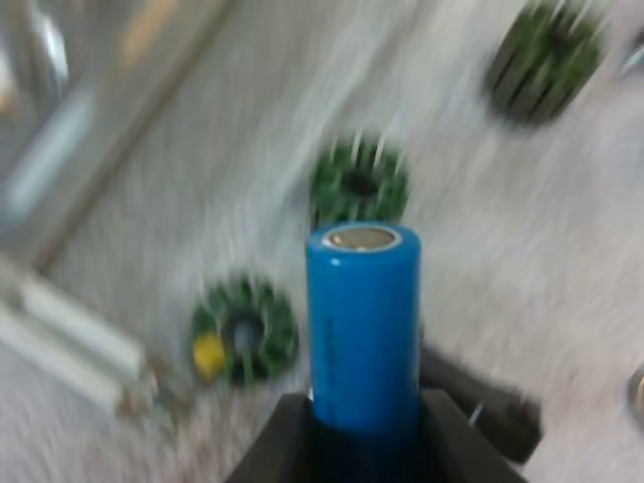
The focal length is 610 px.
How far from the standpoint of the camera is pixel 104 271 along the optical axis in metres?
0.255

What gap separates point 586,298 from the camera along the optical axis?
261 mm

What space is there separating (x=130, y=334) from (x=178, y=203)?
0.058m

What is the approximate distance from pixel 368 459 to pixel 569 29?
8.64 inches

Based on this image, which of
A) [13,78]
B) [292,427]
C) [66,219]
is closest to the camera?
[292,427]

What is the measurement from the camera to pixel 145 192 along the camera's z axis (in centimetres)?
26.2

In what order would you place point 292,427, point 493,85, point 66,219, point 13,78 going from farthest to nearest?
point 493,85
point 66,219
point 13,78
point 292,427

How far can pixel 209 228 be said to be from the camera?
0.260m

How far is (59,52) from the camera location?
8.48 inches

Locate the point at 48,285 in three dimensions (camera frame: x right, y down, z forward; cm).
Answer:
(-11.5, 1.3, 24.9)

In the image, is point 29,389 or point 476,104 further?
point 476,104

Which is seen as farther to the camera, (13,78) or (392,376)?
(13,78)

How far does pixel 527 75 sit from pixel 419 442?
0.646ft

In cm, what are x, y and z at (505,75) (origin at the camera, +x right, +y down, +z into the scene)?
(7.1, -7.3, 25.5)

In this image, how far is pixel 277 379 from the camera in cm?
24.8

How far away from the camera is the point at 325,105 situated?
0.272m

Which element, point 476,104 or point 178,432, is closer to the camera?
point 178,432

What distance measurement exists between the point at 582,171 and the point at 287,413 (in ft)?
0.752

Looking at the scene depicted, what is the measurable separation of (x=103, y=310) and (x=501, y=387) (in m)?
0.160

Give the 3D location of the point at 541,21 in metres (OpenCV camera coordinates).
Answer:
(0.082, -0.092, 0.245)

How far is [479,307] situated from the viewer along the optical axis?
258 mm

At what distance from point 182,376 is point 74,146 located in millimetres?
97

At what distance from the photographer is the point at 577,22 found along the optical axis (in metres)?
0.246
